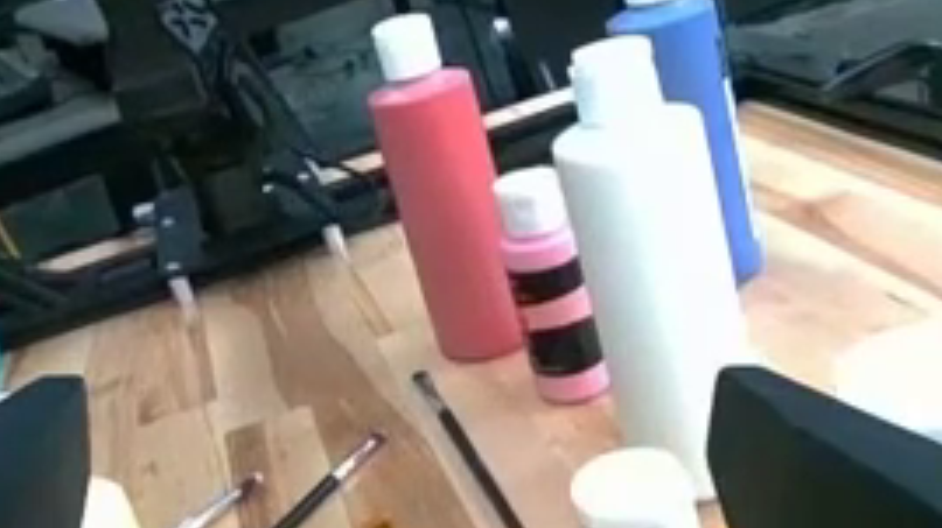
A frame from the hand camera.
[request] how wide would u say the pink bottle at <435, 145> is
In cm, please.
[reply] approximately 4.5 centimetres
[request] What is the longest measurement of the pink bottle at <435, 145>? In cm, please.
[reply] approximately 16.7 centimetres
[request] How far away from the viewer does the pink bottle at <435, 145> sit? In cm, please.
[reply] approximately 51.7 centimetres
